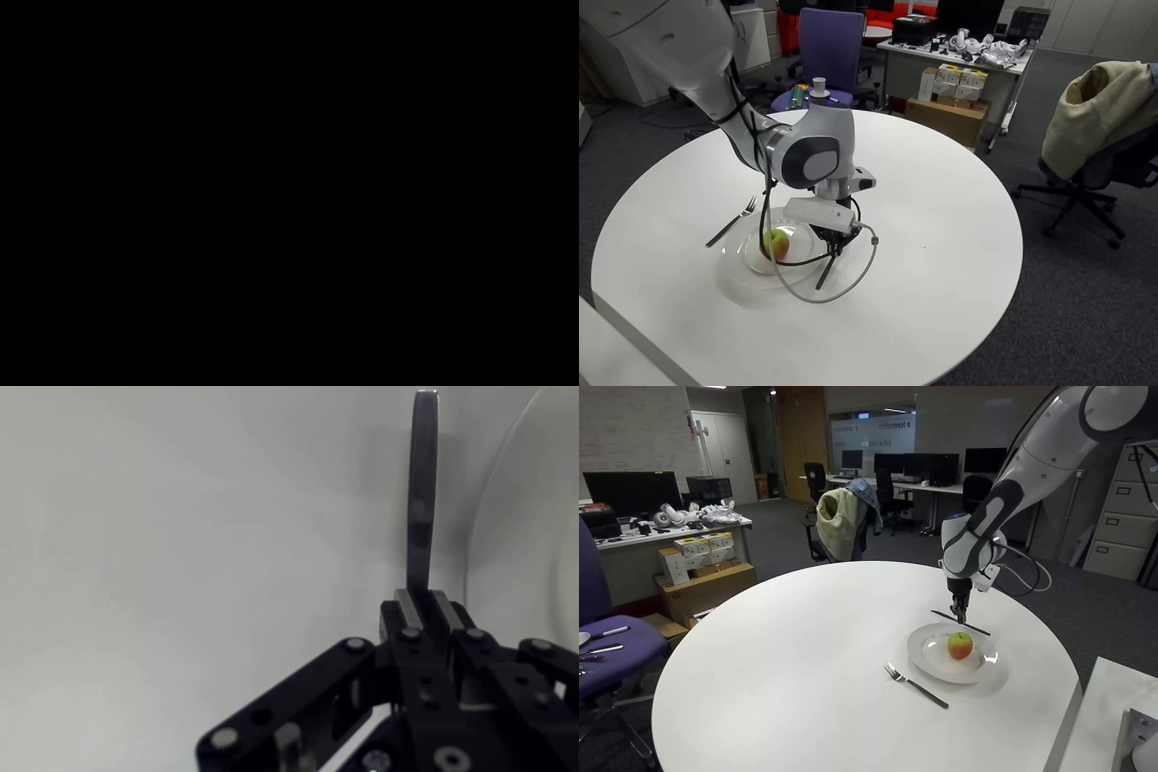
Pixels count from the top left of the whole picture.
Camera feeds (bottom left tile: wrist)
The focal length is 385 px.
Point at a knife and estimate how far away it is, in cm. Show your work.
Position in the image: (422, 480)
Edges: (417, 590), (426, 390)
Size in the image = sqrt((426 - 417)**2 + (590 - 390)**2) = 200 px
True size ~ 8.4 cm
Distance from the camera = focal length * true size / size in the image = 385 * 8.4 / 200 = 16.2 cm
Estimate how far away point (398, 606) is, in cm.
15.3
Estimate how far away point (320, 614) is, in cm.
20.0
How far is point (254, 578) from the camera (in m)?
0.20
